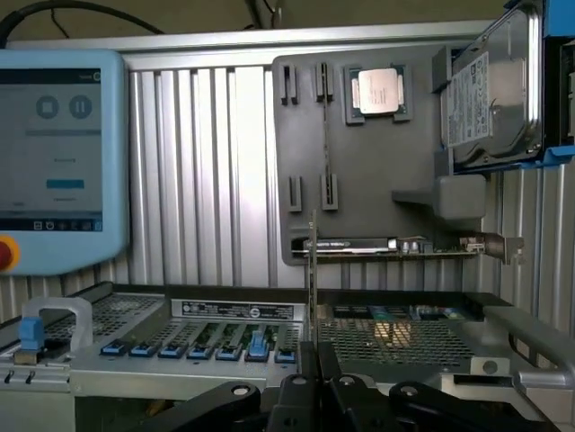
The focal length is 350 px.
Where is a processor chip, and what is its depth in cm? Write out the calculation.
Position in the image: (378, 83)
Edge pixels: (377, 70), (380, 114)
Span in pixels = √((380 − 377)² + (114 − 70)²) = 44 px
Physical span ≈ 4.3 cm
Distance = focal length × physical span ÷ span in pixels = 350 × 4.3 ÷ 44 = 34.2 cm
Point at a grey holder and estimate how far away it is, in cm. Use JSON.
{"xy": [83, 337], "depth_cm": 25.4}
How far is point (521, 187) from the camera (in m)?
0.36
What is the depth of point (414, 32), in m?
0.36
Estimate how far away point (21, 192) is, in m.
0.36
